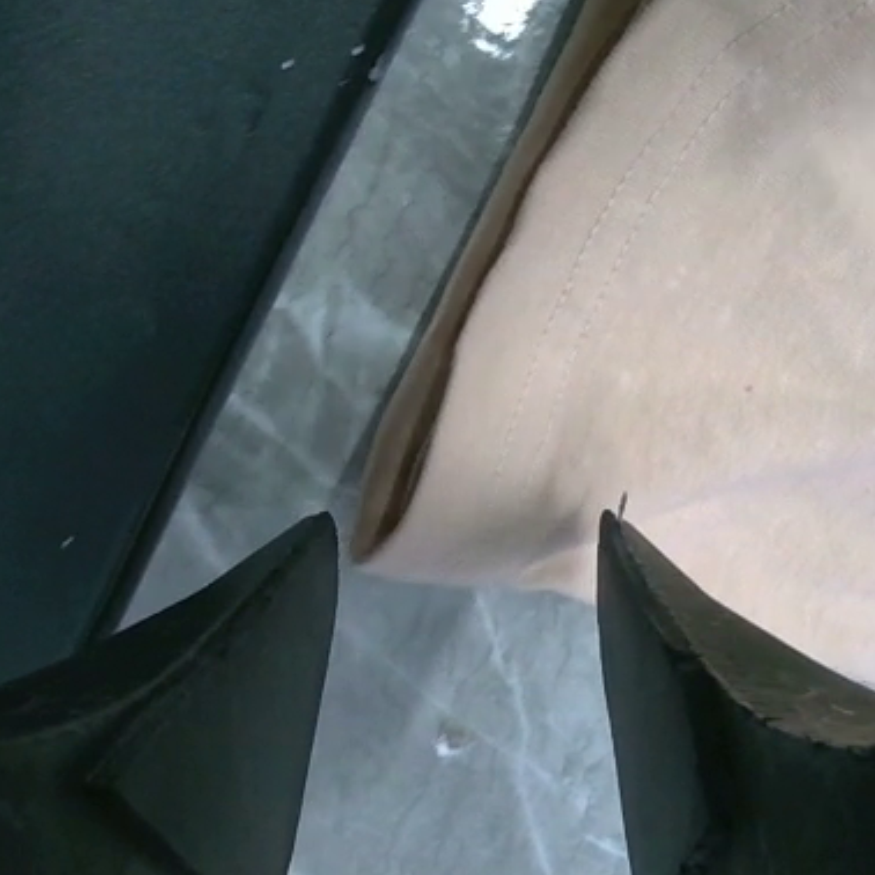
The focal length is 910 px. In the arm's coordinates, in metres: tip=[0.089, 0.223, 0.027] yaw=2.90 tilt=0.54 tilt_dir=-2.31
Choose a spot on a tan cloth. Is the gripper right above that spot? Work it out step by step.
Tan cloth: pixel (850, 292)
Spot straight below the gripper: (438, 488)
Offset right in the image ≈ 0.081 m
Offset up in the image ≈ 0.030 m
Image right, in the arm's axes = (cos(yaw), sin(yaw)) = (cos(2.90), sin(2.90)) = (-0.971, 0.239)
Image up, in the arm's axes = (-sin(yaw), cos(yaw)) = (-0.239, -0.971)
Move = offset right × image right + offset up × image up = 0.081 × (-0.971, 0.239) + 0.030 × (-0.239, -0.971) = (-0.086, -0.010) m
New position = tip + move = (0.089, 0.223) + (-0.086, -0.010) = (0.003, 0.213) m
Distance to move = √((-0.086)² + (-0.010)²) = 0.087 m
Lined up (within 0.02 m)? 0.087 ≥ 0.02, so no
